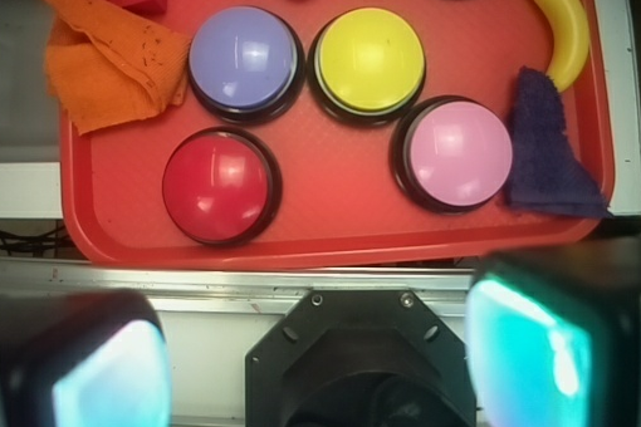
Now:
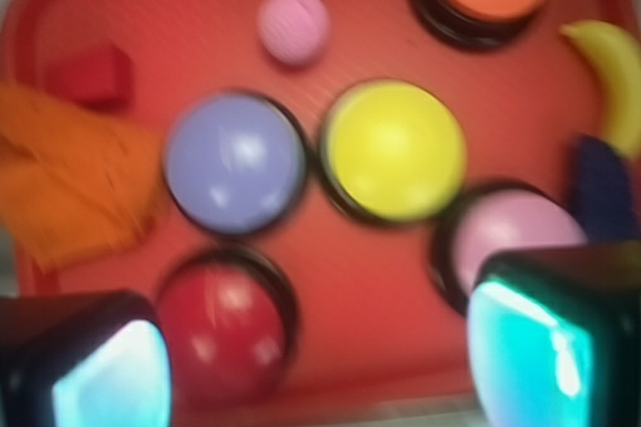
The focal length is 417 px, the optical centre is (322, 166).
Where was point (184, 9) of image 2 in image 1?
out of view
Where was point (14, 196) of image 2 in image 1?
[67, 71]
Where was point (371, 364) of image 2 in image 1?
[336, 236]
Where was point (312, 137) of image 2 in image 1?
[306, 48]
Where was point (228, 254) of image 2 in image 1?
[230, 131]
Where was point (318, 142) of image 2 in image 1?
[311, 52]
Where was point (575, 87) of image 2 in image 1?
[529, 34]
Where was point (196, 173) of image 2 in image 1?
[213, 63]
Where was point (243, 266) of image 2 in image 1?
[242, 140]
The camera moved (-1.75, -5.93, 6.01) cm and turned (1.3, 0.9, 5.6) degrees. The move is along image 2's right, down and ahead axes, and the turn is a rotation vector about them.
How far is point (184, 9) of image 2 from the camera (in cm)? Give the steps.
Match in image 1: out of view, so can't triangulate
Depth by eye: about 26.7 cm
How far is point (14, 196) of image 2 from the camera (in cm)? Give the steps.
Match in image 1: (67, 71)
Lens distortion: too large to triangulate
Depth by eye: about 22.2 cm
